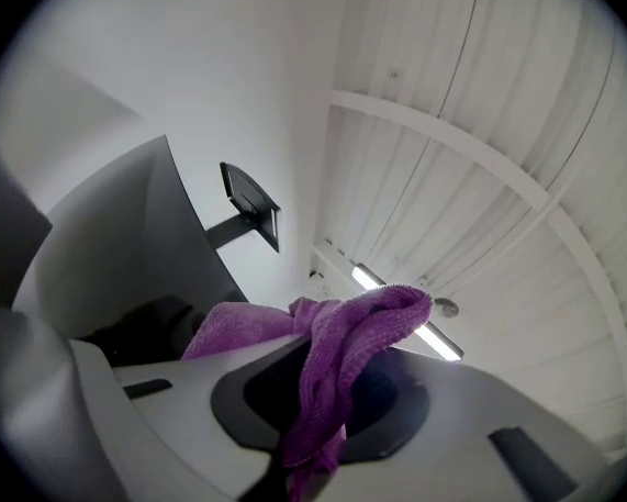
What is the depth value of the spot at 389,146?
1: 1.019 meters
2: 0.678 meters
1: 1.019 meters

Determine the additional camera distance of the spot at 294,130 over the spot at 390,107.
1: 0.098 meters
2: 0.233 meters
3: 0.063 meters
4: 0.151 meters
2: 0.233 meters

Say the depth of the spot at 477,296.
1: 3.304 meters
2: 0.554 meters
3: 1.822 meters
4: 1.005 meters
4: 1.005 meters

